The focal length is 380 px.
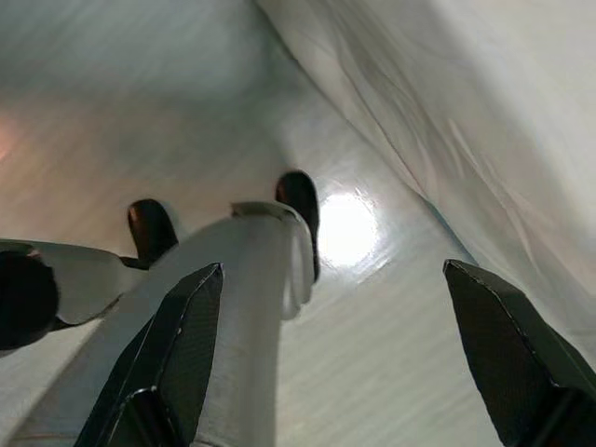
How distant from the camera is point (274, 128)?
1.967 ft

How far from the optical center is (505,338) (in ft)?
0.265

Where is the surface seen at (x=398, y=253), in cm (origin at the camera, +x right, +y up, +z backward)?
(16.2, -6.2, -62.3)

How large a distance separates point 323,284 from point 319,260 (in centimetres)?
4.3

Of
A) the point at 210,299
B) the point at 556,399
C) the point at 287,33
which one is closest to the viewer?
the point at 556,399

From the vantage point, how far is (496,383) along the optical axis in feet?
0.274

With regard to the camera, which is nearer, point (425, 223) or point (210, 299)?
point (210, 299)

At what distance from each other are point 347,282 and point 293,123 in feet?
0.905

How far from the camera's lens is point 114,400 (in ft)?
0.216

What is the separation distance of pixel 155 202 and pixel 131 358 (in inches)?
23.81

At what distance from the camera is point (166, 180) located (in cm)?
61.9

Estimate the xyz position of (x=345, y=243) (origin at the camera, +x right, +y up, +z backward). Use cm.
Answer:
(7.4, -4.5, -62.3)

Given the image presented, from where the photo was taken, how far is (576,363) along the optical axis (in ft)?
0.227

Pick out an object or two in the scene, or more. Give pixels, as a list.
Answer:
- hanging bed sheet [447,122]

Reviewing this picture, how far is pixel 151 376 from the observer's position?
6.9 centimetres

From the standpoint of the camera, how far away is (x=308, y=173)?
0.620 m

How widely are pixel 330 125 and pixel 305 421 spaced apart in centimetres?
52.0

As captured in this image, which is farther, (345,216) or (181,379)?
(345,216)
